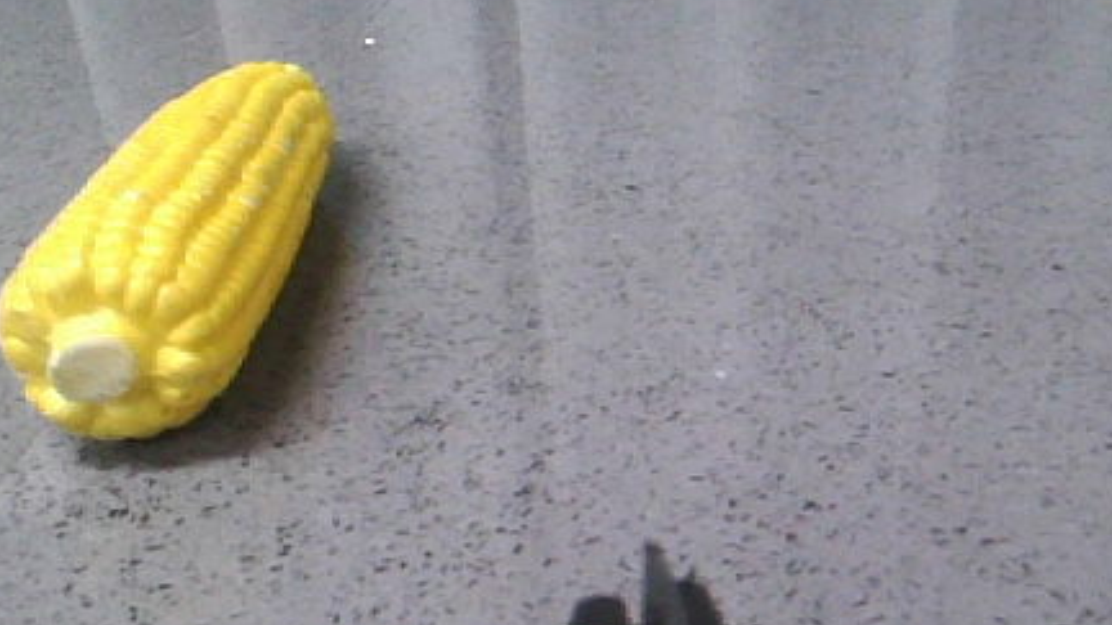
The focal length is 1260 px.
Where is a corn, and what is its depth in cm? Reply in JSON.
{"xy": [166, 255], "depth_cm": 25.7}
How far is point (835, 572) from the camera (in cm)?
23.2
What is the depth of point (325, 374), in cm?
29.9
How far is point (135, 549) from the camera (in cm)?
24.5
